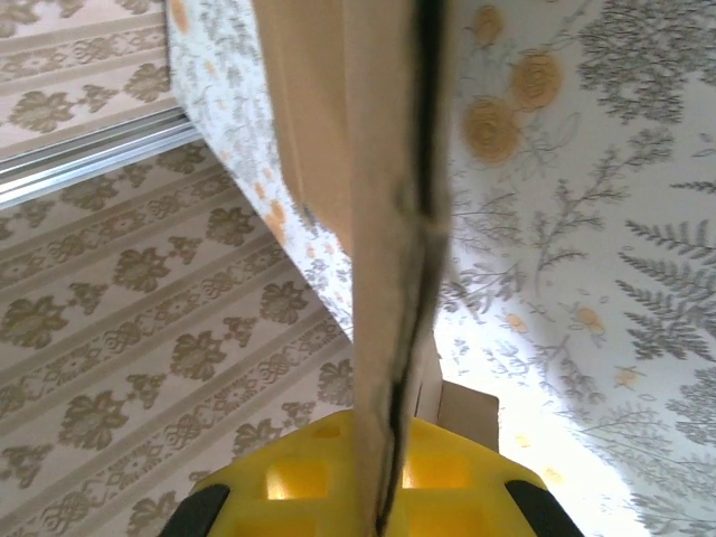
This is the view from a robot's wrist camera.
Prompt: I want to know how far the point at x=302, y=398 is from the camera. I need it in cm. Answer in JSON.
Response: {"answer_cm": 59.1}

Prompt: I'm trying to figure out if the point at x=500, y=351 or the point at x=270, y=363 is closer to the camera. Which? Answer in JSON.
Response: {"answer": "point at x=500, y=351"}

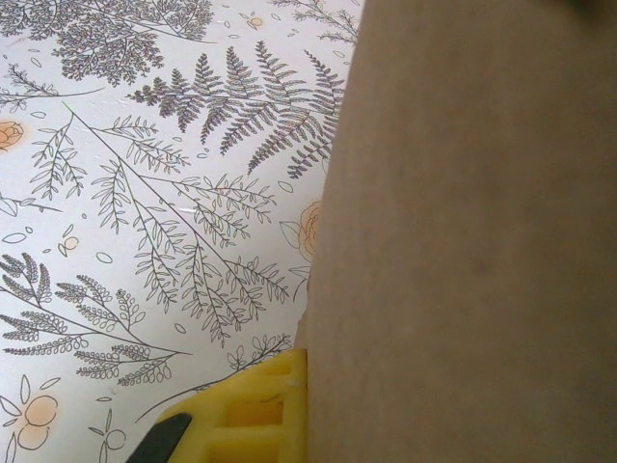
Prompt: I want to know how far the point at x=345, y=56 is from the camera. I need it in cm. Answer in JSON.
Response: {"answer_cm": 24.4}

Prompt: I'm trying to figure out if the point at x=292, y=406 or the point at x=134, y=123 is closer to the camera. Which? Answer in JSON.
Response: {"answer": "point at x=292, y=406"}

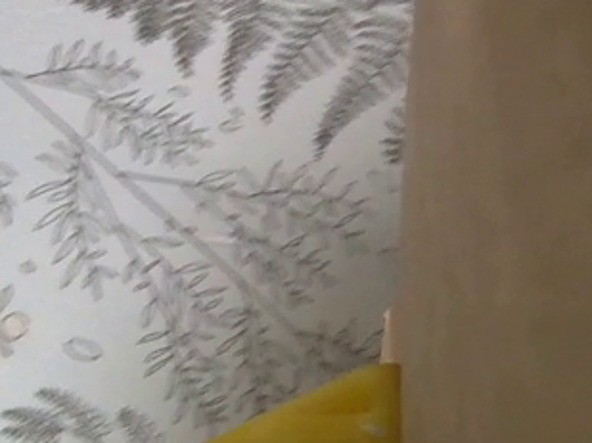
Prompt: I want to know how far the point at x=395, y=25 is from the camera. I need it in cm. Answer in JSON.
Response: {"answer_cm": 23.3}

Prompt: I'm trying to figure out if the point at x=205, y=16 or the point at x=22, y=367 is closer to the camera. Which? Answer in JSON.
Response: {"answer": "point at x=22, y=367"}

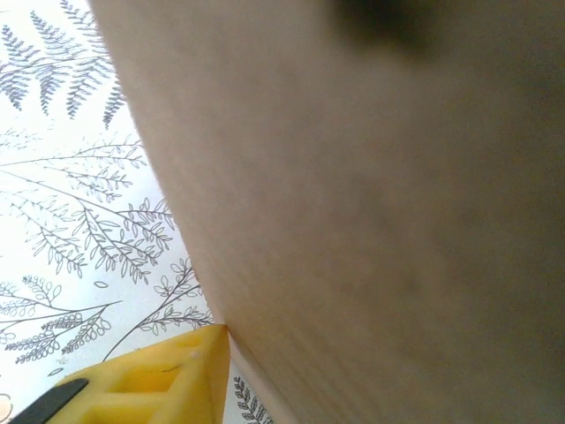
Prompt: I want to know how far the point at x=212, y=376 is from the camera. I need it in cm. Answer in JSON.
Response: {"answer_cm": 7.6}

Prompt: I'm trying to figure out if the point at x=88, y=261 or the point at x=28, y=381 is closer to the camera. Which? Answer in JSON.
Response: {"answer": "point at x=28, y=381"}

